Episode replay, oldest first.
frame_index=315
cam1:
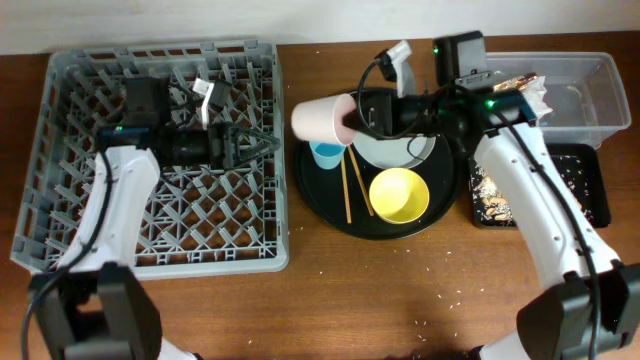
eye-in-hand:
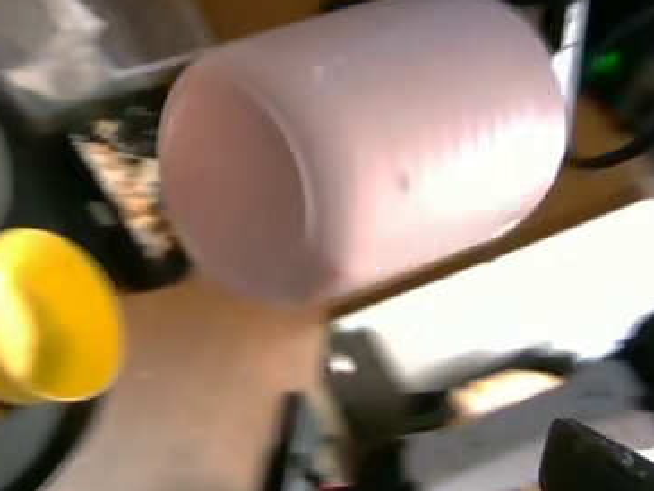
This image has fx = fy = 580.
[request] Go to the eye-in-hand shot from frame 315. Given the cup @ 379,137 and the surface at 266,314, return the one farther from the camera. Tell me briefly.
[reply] The surface at 266,314 lies farther out.
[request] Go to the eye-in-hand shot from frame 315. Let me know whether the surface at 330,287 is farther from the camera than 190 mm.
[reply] No.
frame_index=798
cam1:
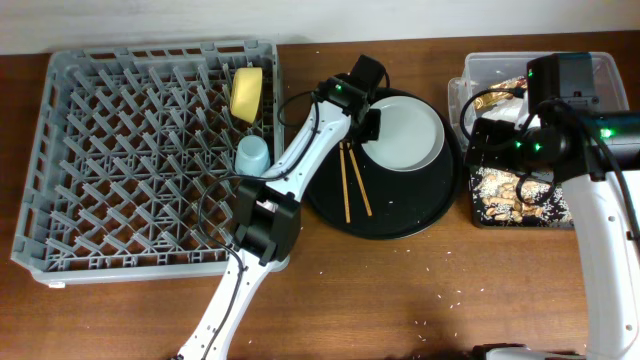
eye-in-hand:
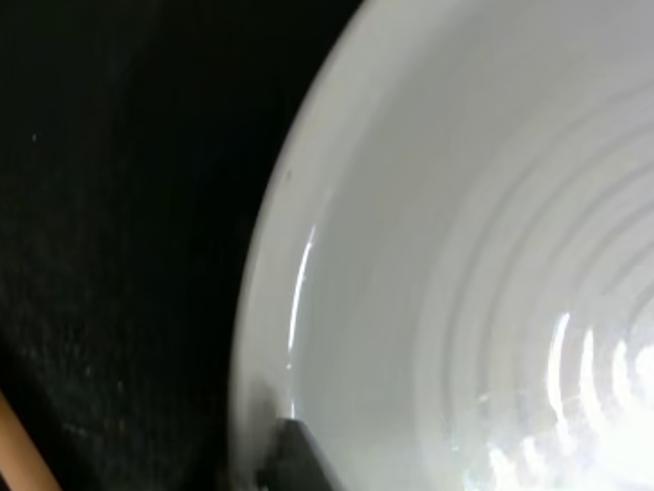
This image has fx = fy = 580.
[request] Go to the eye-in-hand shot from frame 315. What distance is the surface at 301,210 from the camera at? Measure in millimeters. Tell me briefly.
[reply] About 122 mm.
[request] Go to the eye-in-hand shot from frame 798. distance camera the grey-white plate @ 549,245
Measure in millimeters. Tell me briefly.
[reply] The camera is 111 mm from the grey-white plate @ 549,245.
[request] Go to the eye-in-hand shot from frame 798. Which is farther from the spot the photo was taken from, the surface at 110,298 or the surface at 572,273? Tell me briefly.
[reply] The surface at 572,273 lies farther out.
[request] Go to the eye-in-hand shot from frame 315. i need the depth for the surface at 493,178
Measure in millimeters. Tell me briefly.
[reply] The camera is 145 mm from the surface at 493,178.
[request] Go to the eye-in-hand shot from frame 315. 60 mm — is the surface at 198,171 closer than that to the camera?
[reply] No.
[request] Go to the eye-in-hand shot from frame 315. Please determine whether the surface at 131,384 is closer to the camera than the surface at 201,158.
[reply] No.
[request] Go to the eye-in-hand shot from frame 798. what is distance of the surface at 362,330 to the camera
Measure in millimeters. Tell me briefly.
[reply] Looks like 103 mm.
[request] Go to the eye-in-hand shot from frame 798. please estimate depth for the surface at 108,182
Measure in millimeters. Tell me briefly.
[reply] It's roughly 86 mm from the lens.
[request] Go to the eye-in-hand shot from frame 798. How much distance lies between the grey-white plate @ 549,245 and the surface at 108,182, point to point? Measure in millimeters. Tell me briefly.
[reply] They're about 78 mm apart.
